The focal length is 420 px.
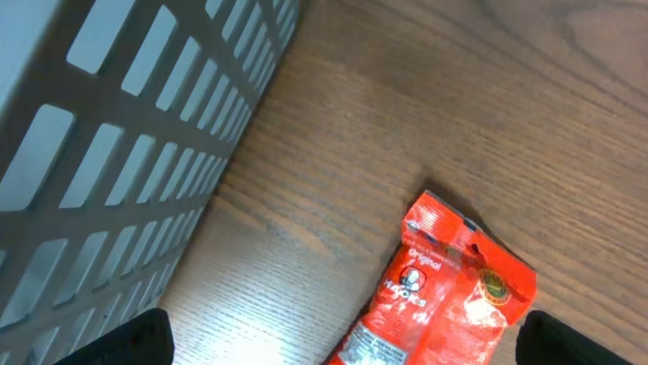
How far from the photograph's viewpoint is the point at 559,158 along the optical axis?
12.57 inches

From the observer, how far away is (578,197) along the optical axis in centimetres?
31.7

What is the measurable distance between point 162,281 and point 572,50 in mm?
351

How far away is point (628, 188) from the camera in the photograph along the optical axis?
0.32 metres

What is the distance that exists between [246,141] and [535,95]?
23.2cm

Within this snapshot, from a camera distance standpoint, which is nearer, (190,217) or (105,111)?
(105,111)

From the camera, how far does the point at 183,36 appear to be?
0.14 metres

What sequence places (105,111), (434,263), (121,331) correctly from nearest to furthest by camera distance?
(121,331) → (105,111) → (434,263)

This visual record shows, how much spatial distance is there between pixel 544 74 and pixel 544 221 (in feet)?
0.38

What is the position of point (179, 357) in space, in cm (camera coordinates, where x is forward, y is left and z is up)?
(32.6, 11.3, -13.7)

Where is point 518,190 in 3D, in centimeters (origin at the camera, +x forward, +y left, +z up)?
(31.9, -15.3, -0.7)

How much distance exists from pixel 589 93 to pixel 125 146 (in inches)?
13.33

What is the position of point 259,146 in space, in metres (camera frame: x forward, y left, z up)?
(0.331, 0.051, 0.029)

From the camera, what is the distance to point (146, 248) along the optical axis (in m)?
0.20

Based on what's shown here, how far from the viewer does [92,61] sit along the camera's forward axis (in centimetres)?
9.9

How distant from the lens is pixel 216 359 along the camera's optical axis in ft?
1.06

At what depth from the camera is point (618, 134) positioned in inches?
12.51

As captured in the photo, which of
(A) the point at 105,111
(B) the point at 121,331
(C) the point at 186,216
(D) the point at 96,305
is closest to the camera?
(B) the point at 121,331

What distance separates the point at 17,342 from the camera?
0.411 feet

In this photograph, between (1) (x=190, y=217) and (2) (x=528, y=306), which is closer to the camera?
(1) (x=190, y=217)

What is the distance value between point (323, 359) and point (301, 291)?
0.06 m

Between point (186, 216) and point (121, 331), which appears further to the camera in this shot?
point (186, 216)
